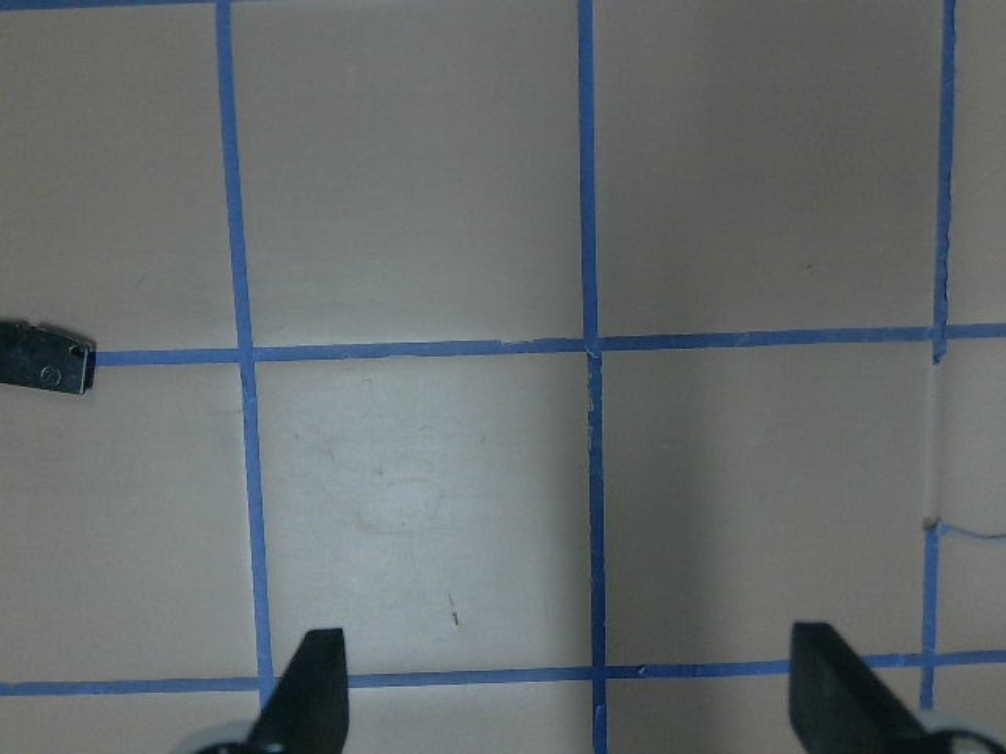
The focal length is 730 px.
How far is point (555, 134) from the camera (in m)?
0.494
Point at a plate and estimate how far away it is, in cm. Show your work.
Position in the image: (40, 358)
Endpoints: (41, 388), (50, 326)
Apparent size = sqrt((50 - 41)^2 + (388 - 326)^2) = 63 px
Real size ≈ 4.3 cm
Distance from the camera = focal length * real size / apparent size = 730 * 4.3 / 63 = 49.8 cm
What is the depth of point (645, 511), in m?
0.521
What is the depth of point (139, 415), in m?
0.510
